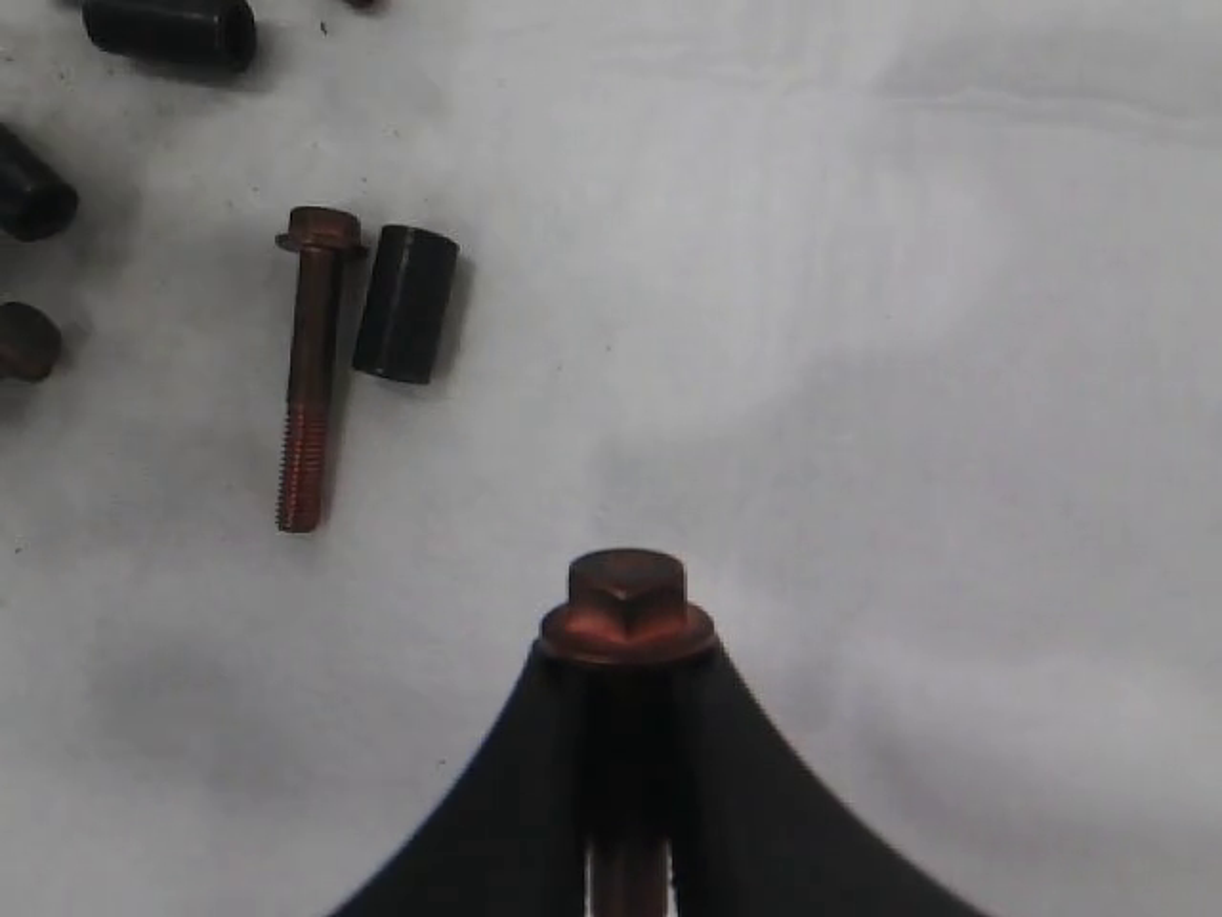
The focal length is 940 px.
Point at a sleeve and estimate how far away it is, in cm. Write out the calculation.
Location: (403, 302)
Edge pixels: (390, 378), (422, 229)
Apparent size = √((422 - 390)² + (378 - 229)²) = 152 px
Actual size ≈ 3.2 cm
Distance = focal length · actual size / apparent size = 940 · 3.2 / 152 = 19.8 cm
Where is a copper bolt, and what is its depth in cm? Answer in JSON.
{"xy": [629, 608], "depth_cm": 9.5}
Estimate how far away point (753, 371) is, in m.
0.207
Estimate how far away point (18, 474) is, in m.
0.213
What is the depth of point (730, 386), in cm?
20.7
